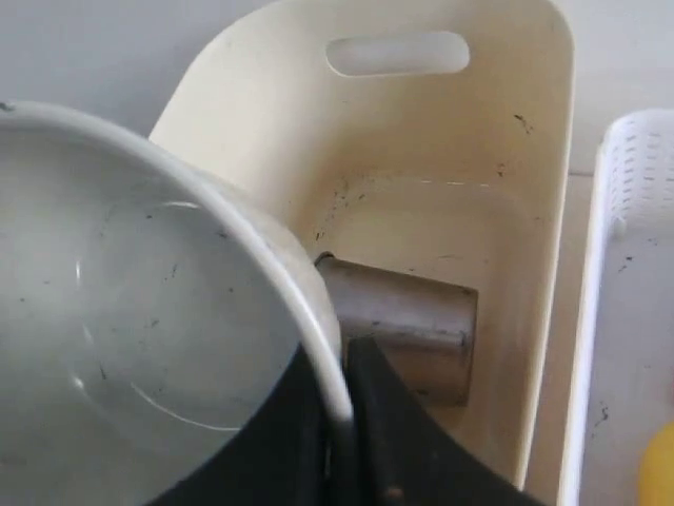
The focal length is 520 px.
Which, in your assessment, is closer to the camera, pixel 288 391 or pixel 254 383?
pixel 288 391

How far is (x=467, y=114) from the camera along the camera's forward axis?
0.938ft

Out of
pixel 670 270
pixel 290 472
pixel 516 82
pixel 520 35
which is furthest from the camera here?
pixel 670 270

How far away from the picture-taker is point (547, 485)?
0.789 ft

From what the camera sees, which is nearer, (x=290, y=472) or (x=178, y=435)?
(x=290, y=472)

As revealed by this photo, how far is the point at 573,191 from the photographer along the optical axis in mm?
307

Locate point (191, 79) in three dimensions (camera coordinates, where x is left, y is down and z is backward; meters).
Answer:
(0.070, -0.075, -0.256)

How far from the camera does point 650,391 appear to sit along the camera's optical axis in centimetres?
24.5

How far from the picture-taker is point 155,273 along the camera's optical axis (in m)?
0.15

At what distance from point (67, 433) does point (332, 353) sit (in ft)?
0.33

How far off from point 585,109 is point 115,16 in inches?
11.05

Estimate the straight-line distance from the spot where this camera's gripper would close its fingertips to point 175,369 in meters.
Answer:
0.06

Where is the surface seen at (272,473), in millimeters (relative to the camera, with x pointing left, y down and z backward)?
(8, 31, -67)

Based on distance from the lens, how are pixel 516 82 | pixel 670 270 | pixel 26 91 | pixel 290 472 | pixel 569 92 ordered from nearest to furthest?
pixel 290 472
pixel 569 92
pixel 516 82
pixel 670 270
pixel 26 91

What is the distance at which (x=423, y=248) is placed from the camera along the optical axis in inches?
12.69

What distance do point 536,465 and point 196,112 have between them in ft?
0.77

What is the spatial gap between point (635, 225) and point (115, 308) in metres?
0.26

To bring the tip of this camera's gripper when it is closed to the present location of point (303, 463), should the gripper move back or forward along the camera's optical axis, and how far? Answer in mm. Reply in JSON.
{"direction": "back", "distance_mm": 50}

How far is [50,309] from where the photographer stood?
14.8 cm

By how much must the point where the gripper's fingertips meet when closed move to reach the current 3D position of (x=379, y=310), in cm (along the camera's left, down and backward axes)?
(-2.0, 0.3, -12.4)

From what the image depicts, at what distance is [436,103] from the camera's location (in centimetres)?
28.9

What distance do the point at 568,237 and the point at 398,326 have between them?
0.12m

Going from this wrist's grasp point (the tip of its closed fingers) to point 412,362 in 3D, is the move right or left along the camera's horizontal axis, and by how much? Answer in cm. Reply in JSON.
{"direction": "right", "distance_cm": 3.4}

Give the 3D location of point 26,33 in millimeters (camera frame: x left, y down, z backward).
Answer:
(222, -143, -378)

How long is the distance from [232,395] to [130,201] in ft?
0.20

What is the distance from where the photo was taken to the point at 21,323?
5.73 inches
